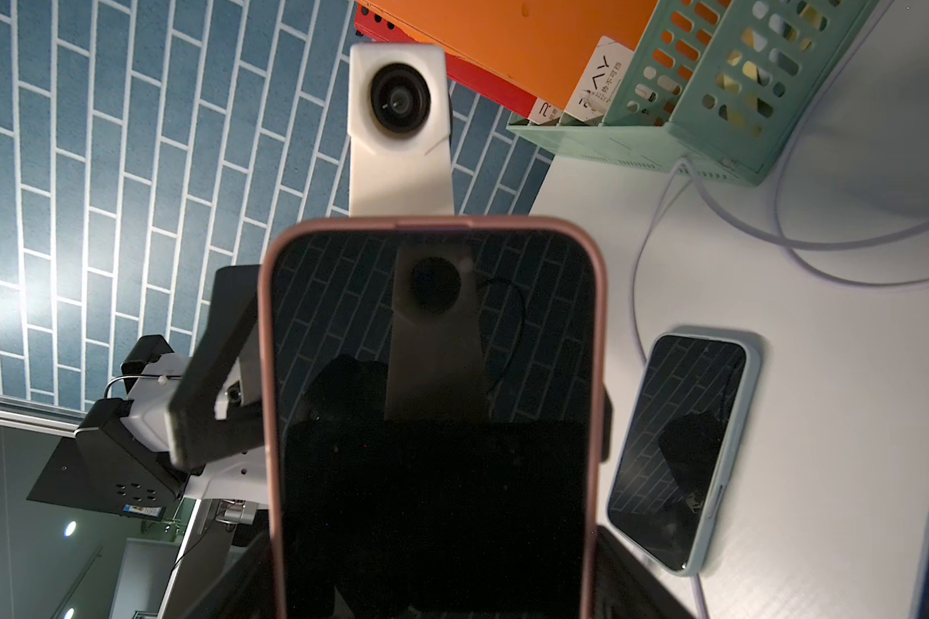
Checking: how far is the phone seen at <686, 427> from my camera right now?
262mm.
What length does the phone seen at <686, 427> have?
149mm.
